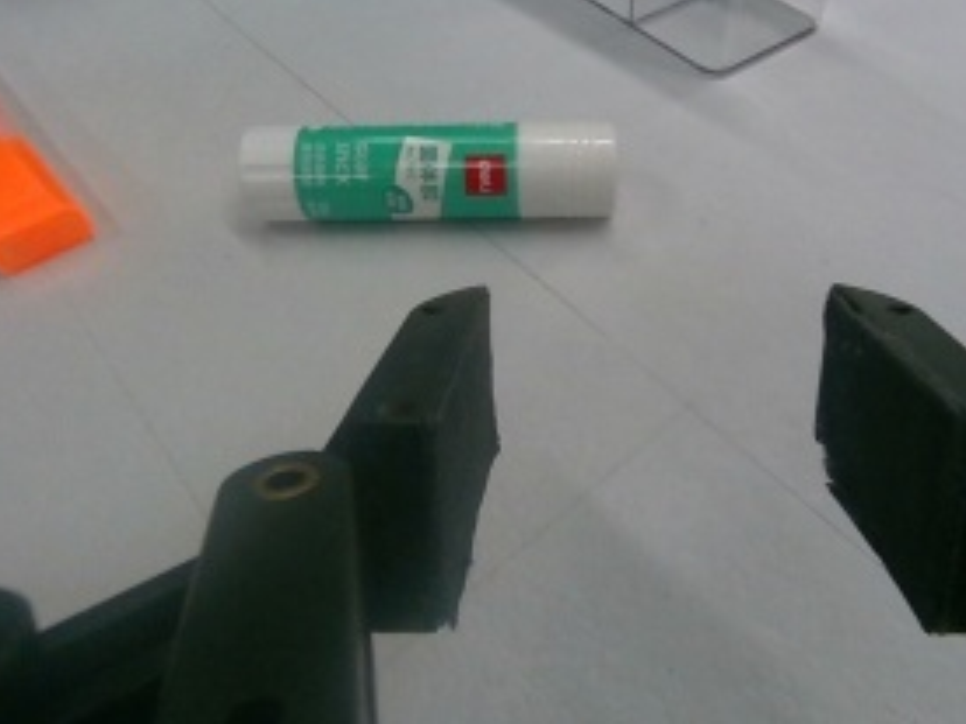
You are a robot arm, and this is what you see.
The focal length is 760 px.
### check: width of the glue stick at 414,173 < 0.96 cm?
No

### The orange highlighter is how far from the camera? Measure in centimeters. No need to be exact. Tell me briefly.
The orange highlighter lies at roughly 19 cm from the camera.

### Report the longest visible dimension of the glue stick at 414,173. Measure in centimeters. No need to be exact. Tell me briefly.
The overall length of the glue stick at 414,173 works out to 9 cm.

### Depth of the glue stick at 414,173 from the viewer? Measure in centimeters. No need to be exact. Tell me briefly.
The distance from the camera to the glue stick at 414,173 is 19 cm.

